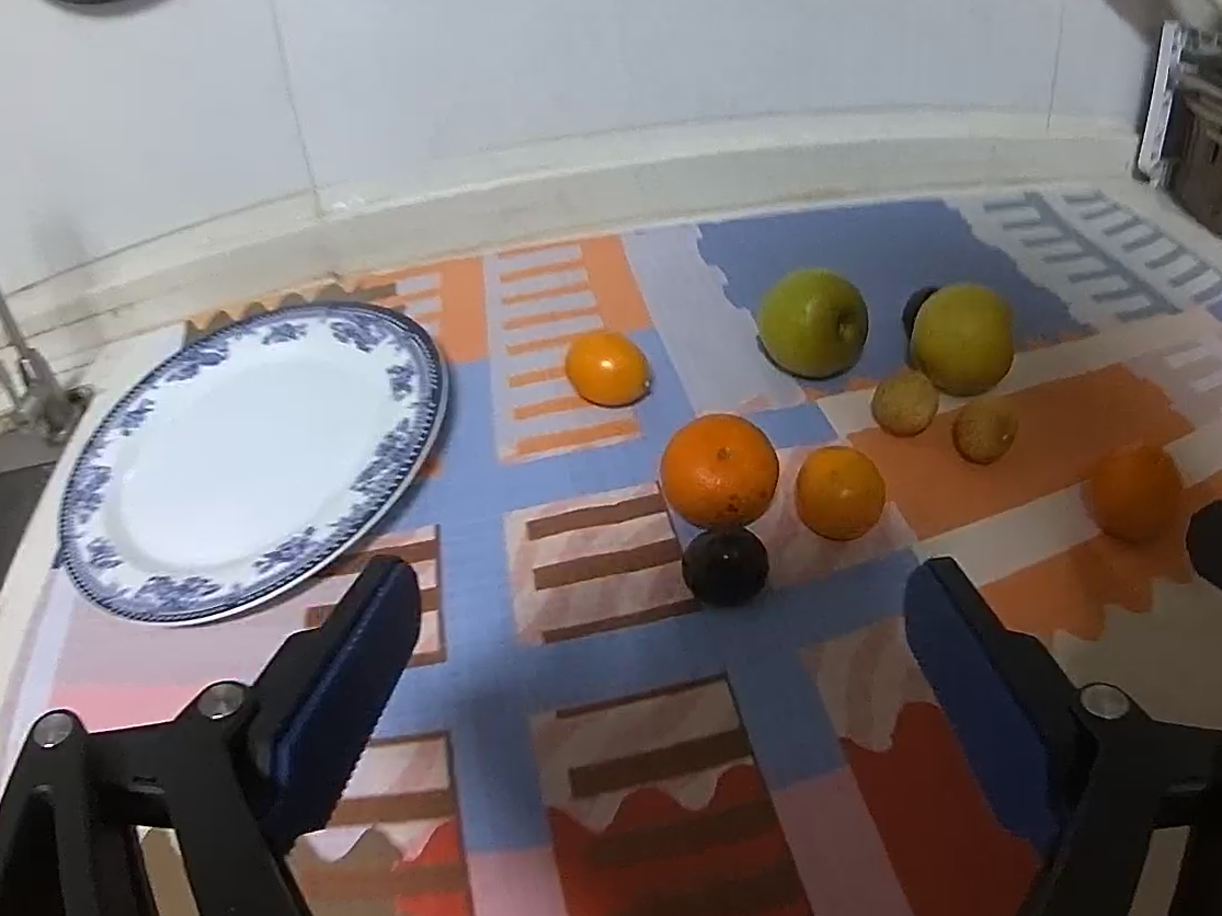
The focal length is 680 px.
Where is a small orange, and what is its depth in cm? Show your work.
Location: (607, 368)
Edges: (563, 369), (650, 369)
Apparent span = 650 − 563 = 87 px
True span ≈ 3.7 cm
Depth = focal length × true span / apparent span = 680 × 3.7 / 87 = 28.9 cm
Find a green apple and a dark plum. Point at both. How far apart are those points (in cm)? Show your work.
Green apple: at (813, 322), depth ≈ 28.0 cm
Dark plum: at (726, 565), depth ≈ 20.4 cm
Gap in the image plane ≈ 9.3 cm
Depth gap = 28.0 − 20.4 = 7.6 cm
Straight-line distance = √(gap in the image plane² + depth gap²) = √(9.3² + 7.6²) = 12.0 cm
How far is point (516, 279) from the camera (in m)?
0.383
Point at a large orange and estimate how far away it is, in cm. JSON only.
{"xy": [720, 470], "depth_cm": 22.1}
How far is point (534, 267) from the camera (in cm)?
39.3
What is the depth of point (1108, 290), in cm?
35.7
